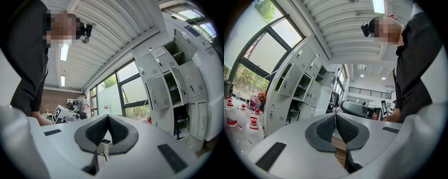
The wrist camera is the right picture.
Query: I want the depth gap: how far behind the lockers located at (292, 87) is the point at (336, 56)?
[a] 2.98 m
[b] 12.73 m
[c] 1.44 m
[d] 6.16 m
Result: [c]
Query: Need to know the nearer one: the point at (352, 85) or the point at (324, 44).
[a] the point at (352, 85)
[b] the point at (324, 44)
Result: [b]
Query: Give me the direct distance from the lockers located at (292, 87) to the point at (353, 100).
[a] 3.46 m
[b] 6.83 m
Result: [b]
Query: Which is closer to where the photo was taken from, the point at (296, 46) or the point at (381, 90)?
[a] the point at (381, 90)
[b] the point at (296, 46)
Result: [b]
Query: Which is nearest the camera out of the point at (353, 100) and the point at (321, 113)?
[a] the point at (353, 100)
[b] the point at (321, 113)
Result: [b]
